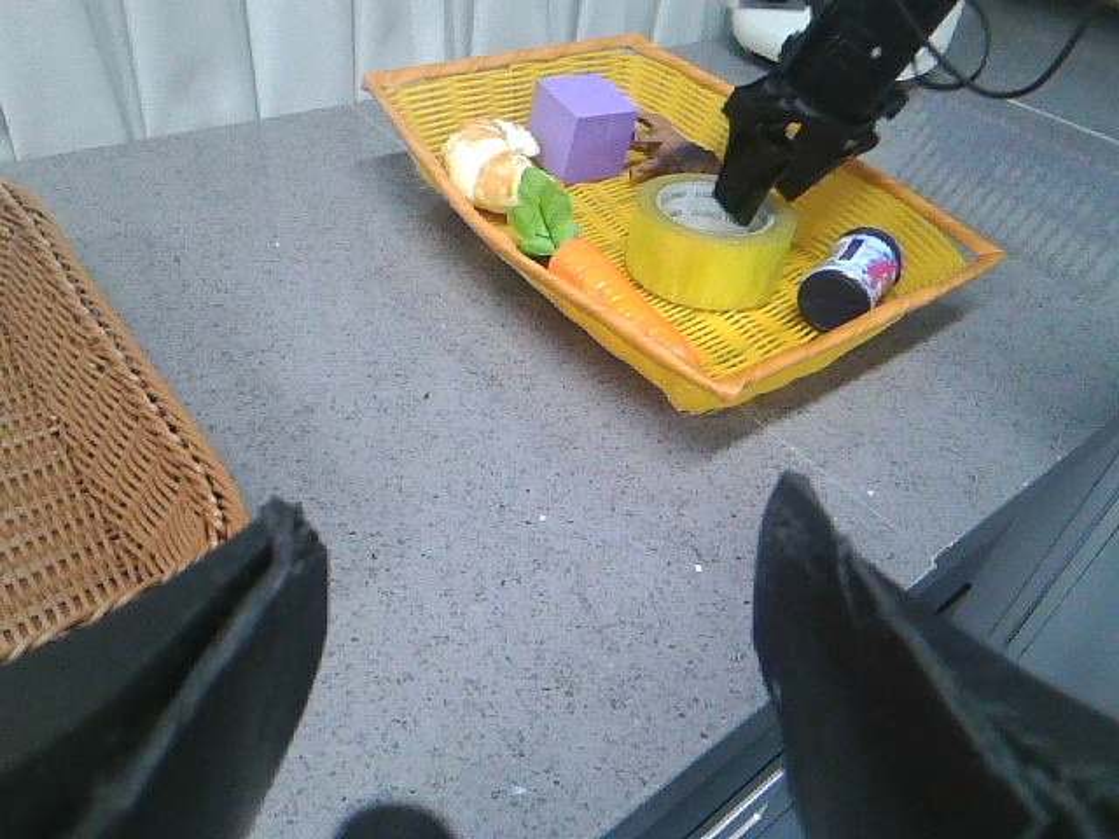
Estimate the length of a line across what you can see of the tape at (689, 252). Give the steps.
Actual size ≈ 10.1 cm
Opposite edges: (632, 219), (778, 265)
Size in pixels = √((778 - 632)² + (265 - 219)²) = 153 px
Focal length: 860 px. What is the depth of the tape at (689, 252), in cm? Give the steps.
Distance from the camera = focal length × actual size / size in pixels = 860 × 10.1 / 153 = 56.8 cm
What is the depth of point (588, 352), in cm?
53.9
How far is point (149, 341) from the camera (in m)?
0.506
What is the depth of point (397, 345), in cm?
52.6
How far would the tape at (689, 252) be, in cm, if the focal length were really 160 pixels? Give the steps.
Distance from the camera = focal length × actual size / size in pixels = 160 × 10.1 / 153 = 10.6 cm
